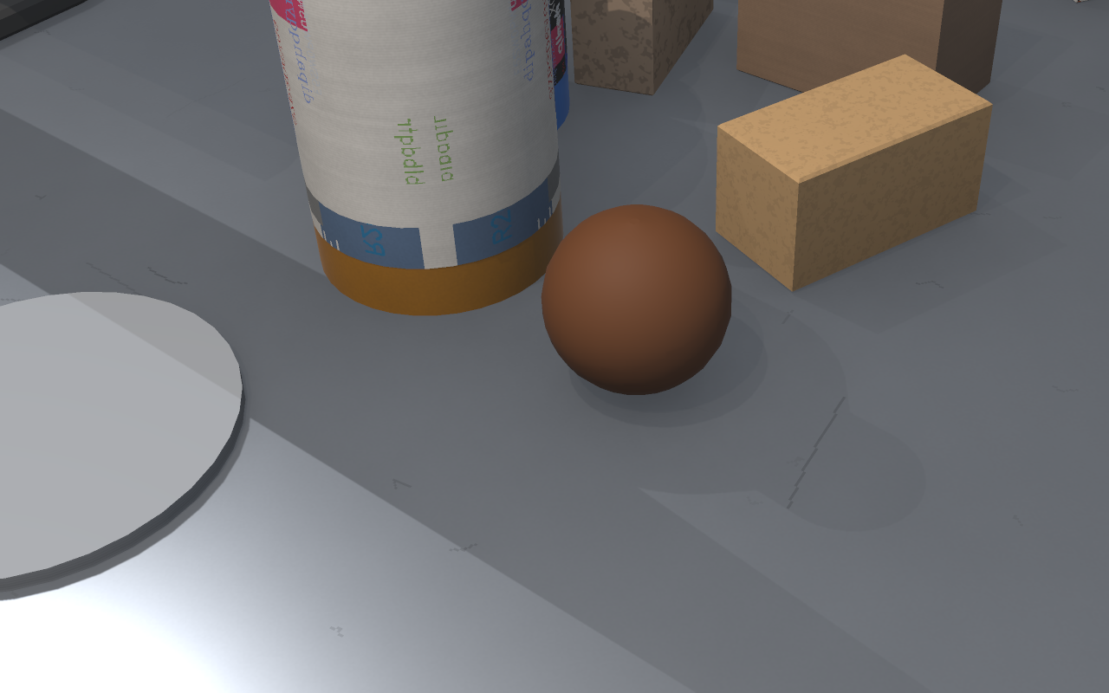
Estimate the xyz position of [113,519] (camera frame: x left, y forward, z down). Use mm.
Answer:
(96, 313, 38)

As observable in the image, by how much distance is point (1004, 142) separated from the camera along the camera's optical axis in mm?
416

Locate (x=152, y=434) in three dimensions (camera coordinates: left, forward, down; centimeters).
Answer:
(9.3, 33.3, 2.0)

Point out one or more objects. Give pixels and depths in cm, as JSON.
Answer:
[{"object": "box", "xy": [849, 169], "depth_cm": 35.2}]

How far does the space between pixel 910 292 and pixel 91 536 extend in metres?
0.20

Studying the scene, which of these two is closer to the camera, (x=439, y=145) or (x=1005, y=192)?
(x=439, y=145)

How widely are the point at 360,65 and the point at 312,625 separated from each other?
124 millimetres

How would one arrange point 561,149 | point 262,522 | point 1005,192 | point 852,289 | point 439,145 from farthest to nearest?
point 561,149
point 1005,192
point 852,289
point 439,145
point 262,522

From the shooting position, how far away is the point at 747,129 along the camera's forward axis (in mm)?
364

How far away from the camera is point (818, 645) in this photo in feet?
0.92

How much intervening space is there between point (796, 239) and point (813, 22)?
10.0 centimetres

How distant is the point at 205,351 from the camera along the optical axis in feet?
1.17

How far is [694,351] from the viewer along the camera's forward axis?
12.55 inches

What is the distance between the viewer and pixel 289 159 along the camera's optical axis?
0.43 meters

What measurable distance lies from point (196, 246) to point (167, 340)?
4.7 centimetres

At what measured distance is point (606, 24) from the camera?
43.8 centimetres

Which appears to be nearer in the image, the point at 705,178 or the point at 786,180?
the point at 786,180

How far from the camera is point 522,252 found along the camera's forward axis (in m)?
0.37
